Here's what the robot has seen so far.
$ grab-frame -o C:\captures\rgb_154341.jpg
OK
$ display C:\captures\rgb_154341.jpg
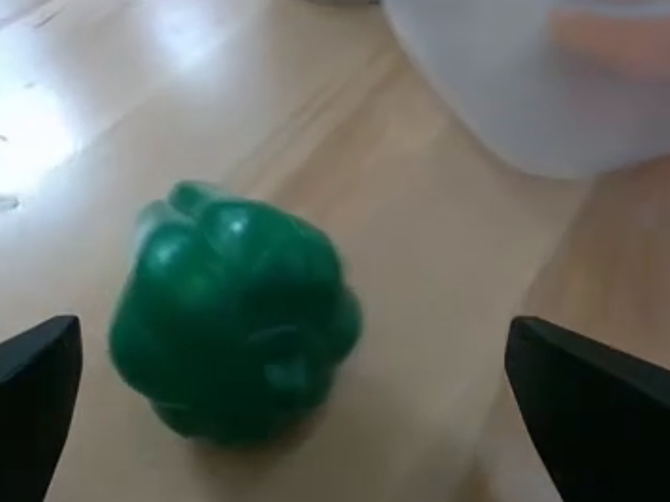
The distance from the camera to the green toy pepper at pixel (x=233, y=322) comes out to 4 in.
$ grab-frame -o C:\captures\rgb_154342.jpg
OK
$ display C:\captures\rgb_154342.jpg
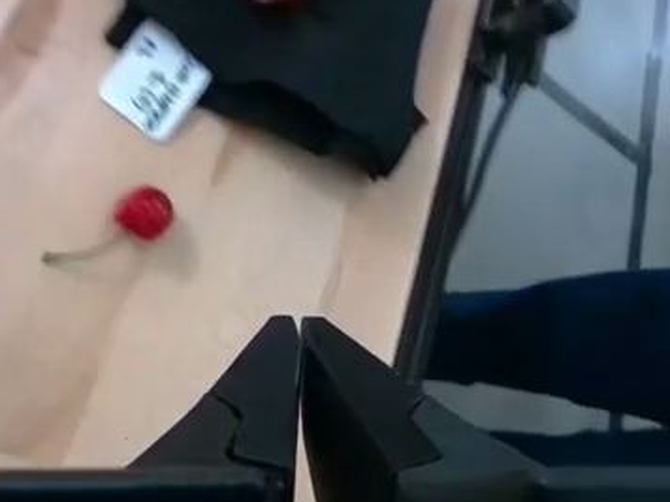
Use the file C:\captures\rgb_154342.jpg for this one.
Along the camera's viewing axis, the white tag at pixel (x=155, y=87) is 11 in out.
